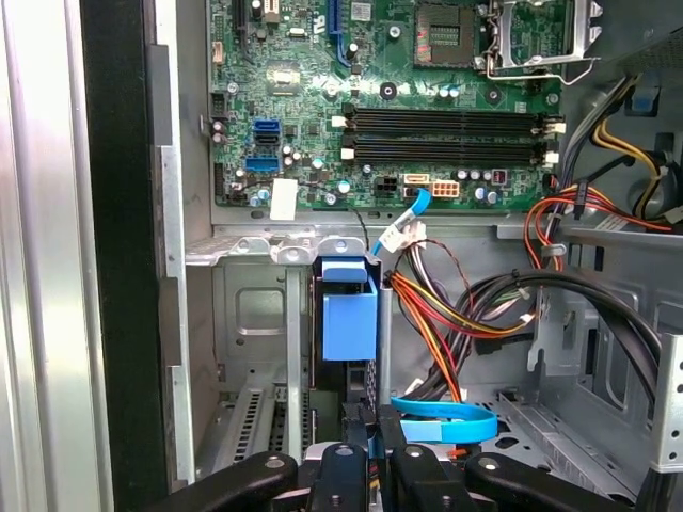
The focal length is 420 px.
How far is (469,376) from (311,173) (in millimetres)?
201

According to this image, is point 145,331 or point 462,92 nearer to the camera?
point 145,331

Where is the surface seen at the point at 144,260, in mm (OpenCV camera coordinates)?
(-65, 0, 138)

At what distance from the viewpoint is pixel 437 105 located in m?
0.29

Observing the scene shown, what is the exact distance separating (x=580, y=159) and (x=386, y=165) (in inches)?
5.92

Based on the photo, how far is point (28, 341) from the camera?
136mm

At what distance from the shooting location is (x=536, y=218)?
29.2 cm

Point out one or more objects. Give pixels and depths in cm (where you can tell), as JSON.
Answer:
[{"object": "cables", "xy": [459, 309]}, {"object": "disk", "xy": [351, 321], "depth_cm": 16.2}, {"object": "motherboard", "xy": [427, 118], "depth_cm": 28.9}]

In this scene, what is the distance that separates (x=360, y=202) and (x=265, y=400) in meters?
0.15

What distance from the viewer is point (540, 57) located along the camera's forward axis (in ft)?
0.91

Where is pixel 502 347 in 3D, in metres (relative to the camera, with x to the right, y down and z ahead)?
(0.128, 0.068, 0.335)

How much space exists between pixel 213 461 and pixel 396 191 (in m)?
0.20

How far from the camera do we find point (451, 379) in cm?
25.7

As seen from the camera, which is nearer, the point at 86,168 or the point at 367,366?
the point at 86,168

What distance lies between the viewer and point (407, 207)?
303 millimetres

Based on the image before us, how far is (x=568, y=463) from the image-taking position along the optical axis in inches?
9.42

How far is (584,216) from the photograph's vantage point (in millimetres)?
283

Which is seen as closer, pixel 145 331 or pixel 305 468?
pixel 305 468
